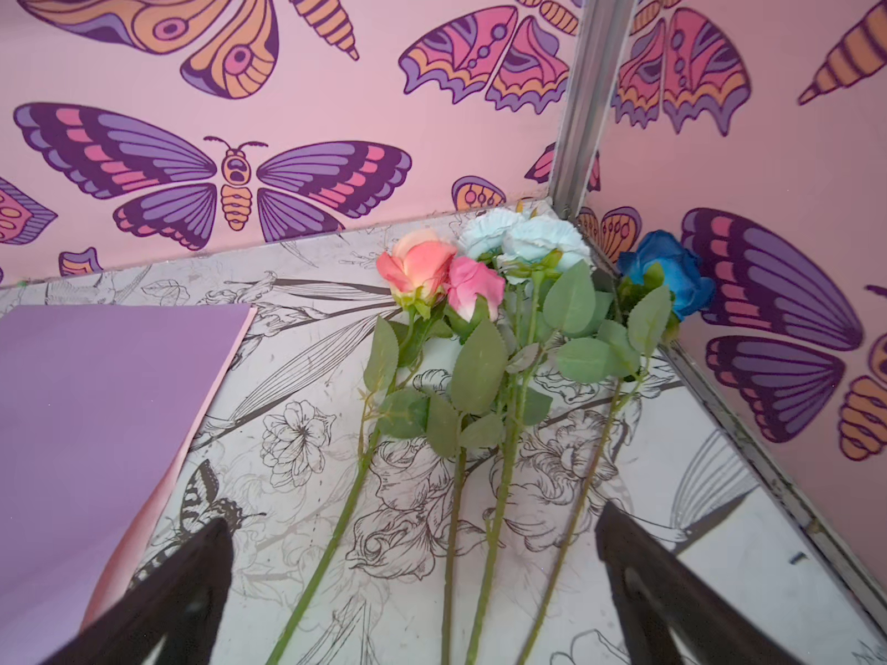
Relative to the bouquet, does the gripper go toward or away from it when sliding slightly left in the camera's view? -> Away from.
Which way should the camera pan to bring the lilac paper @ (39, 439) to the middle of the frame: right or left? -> Left.
